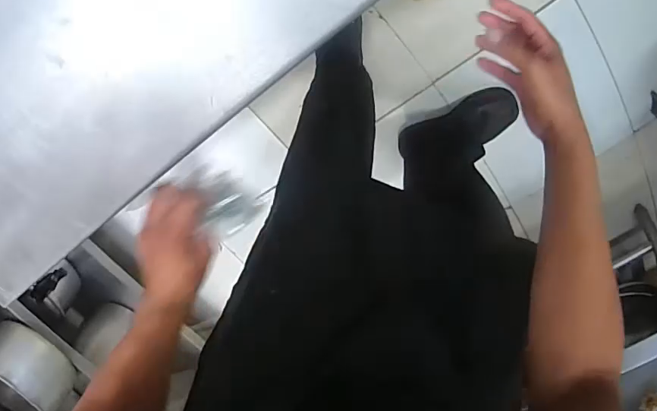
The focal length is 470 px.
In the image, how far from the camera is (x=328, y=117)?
816 millimetres

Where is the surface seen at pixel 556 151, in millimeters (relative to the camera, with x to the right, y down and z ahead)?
(226, -47, 413)

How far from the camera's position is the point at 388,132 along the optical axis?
42.50 inches

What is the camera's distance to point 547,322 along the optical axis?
0.387 meters

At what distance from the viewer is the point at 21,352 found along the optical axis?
3.007 ft

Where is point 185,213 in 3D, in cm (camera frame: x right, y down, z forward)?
(-15.2, 0.9, 48.2)

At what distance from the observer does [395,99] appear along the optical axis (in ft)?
3.432

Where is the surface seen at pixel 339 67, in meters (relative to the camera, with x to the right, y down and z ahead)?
(0.028, -0.253, 0.846)

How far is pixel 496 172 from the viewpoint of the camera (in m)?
1.411

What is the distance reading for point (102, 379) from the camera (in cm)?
40.8

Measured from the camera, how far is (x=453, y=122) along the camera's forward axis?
101.3 centimetres

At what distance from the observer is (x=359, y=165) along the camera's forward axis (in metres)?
0.792
